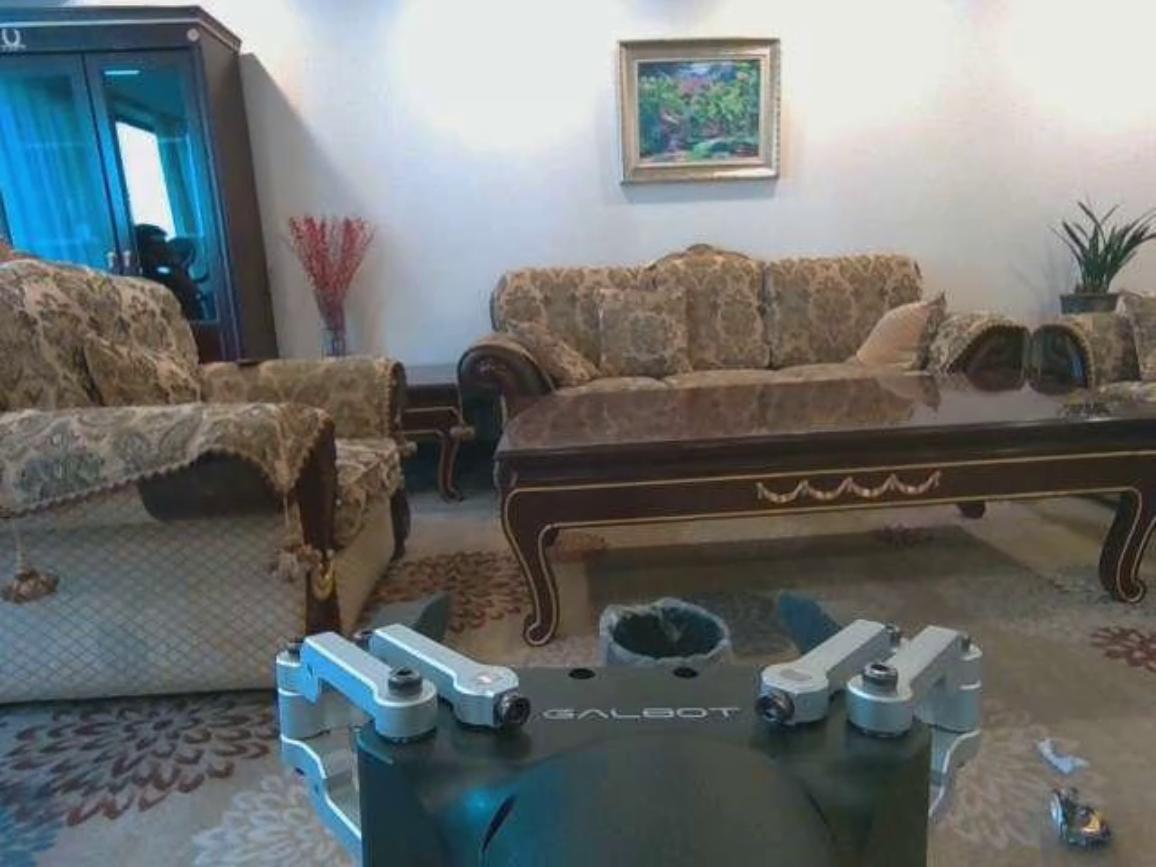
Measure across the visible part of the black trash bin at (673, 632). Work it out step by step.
Real size ≈ 23.5 cm
Endpoints: (600, 630), (730, 635)
Size in pixels = √((730 - 600)² + (635 - 630)²) = 130 px
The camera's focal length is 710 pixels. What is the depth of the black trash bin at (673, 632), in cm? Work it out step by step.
Depth = focal length × real size / size in pixels = 710 × 23.5 / 130 = 128.3 cm
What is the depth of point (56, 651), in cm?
150.0
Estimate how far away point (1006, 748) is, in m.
1.309
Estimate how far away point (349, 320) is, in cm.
361.6
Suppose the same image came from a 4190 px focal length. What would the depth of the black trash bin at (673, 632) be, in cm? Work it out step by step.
Depth = focal length × real size / size in pixels = 4190 × 23.5 / 130 = 757.4 cm
